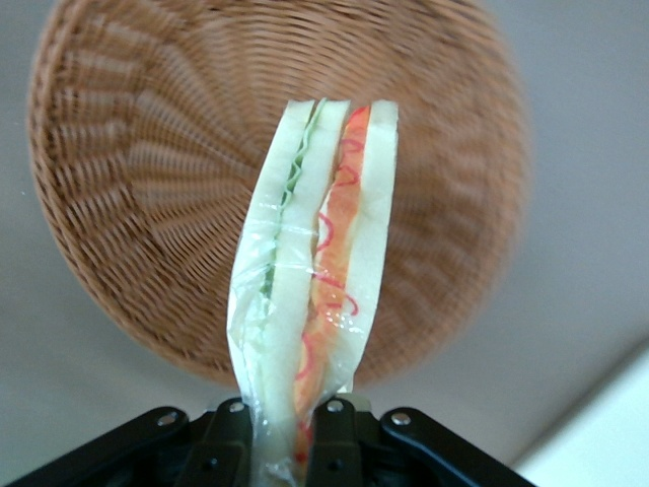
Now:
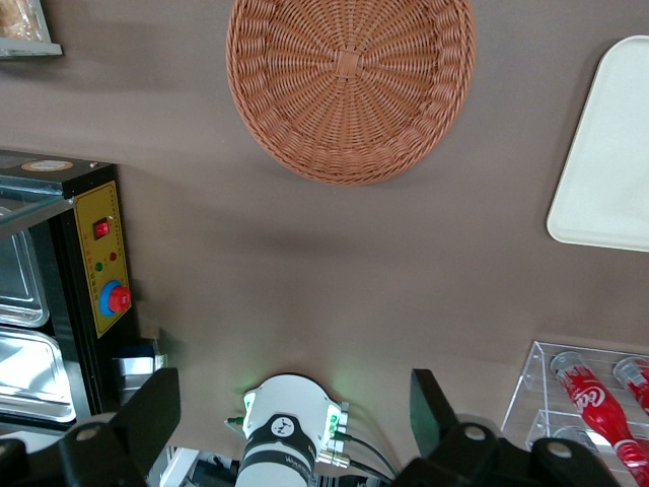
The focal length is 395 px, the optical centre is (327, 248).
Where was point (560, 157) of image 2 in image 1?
[533, 441]
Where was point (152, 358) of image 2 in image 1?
out of view
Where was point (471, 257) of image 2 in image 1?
out of view
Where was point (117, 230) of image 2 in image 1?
out of view
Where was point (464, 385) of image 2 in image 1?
out of view
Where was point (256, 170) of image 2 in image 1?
[66, 263]
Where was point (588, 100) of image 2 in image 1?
[608, 392]
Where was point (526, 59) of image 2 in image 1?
[553, 300]
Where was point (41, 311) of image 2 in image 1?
out of view
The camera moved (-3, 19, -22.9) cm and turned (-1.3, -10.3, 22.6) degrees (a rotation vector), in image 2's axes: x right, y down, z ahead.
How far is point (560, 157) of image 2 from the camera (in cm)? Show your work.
In image 1: (533, 441)
Lens distortion: small
With the camera's turn undone = (533, 441) rotated by (1.3, 10.3, -22.6) degrees = (698, 336)
Disparity in y = 336 − 157 = 179 px
Pixels from centre = 336 − 248 = 88 px
Depth = (focal length × move down − pixels from centre × move ahead) / disparity = (395 × 19 − 88 × (-22.9)) / 179 = (7505 − (-2015.2)) / 179 = 9520.2 / 179 = 53.2 cm
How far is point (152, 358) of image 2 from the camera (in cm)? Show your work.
In image 1: out of view, so can't triangulate
Depth by eye ≈ 67.1 cm
